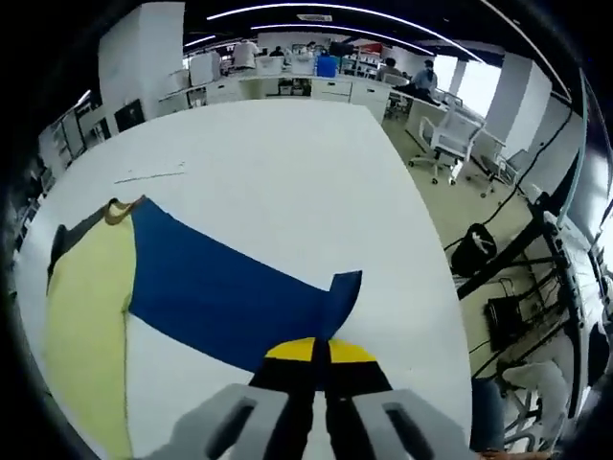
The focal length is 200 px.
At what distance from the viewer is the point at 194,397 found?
12.4 centimetres

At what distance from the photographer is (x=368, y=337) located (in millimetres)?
181

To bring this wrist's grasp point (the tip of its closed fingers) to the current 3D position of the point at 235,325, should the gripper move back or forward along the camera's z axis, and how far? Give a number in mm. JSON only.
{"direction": "forward", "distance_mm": 44}

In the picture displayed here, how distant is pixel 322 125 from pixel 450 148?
179.7cm

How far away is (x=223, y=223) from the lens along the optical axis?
0.25 m

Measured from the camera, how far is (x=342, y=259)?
0.774 feet

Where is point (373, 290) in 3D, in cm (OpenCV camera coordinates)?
(6.2, 5.1, 21.4)

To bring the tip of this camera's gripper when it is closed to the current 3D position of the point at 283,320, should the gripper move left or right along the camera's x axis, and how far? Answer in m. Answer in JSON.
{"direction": "left", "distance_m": 0.044}

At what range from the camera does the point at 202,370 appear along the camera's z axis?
5.65 inches

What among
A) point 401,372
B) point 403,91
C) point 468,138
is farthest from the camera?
point 403,91

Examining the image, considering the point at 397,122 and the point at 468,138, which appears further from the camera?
the point at 397,122

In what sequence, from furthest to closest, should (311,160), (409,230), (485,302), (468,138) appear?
(468,138) → (485,302) → (311,160) → (409,230)

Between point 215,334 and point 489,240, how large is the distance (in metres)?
1.51

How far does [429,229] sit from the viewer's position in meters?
0.28

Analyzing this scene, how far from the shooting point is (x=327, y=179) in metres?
0.33

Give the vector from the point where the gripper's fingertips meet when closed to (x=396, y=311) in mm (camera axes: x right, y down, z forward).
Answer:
(75, 17, 72)

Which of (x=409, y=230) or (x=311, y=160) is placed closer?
(x=409, y=230)

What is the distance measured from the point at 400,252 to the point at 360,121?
52.0 centimetres

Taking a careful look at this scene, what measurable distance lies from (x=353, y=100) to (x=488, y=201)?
200.8 centimetres

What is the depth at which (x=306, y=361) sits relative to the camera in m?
0.08

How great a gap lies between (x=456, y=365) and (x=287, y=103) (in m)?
0.88

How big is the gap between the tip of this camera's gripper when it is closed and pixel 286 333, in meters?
0.06

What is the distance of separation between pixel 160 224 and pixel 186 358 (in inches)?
7.89

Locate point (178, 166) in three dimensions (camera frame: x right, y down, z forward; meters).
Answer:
(-0.303, -0.173, 0.342)

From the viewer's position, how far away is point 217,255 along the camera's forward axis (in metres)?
0.22

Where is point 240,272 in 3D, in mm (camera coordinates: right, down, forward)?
(-84, 30, 210)

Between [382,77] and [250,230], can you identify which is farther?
[382,77]
